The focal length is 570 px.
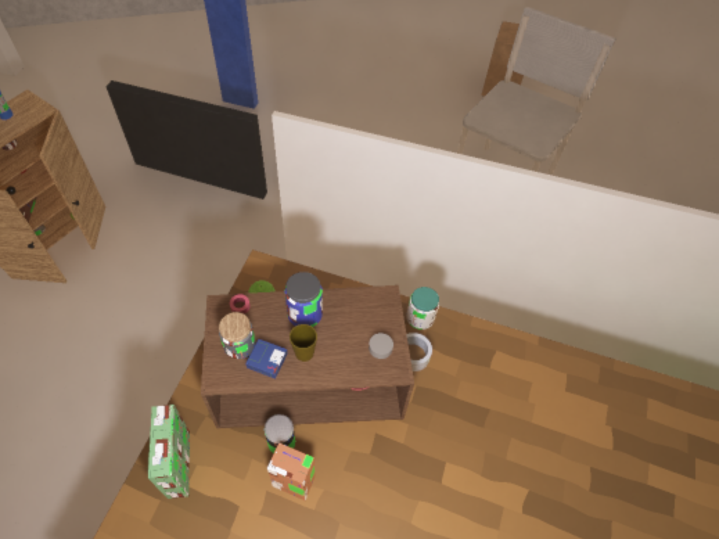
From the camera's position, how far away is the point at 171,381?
2.497 m

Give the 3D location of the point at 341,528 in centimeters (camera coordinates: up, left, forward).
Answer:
(-63.4, 4.7, 140.0)

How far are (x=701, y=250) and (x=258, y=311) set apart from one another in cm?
119.0

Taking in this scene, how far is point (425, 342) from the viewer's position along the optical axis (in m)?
1.654

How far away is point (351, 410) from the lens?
156.4 cm

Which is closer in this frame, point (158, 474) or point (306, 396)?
point (158, 474)

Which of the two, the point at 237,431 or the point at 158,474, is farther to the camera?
the point at 237,431

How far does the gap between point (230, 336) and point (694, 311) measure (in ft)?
4.578

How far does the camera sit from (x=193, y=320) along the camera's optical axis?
8.796ft

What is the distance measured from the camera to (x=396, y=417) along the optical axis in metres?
1.561

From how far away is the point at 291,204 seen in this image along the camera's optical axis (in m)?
2.045

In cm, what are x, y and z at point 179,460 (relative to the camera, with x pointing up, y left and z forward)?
(-46.6, 43.9, 134.9)

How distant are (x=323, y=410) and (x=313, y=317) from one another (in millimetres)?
305

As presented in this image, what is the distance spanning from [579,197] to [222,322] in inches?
39.78

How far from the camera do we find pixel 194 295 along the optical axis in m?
2.762

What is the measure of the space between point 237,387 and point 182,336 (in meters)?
1.398

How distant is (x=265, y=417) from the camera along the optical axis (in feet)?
5.045

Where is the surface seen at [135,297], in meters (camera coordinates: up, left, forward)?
(-0.139, 1.116, 2.740)

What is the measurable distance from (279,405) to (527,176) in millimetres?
920

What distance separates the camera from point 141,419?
239.1 centimetres
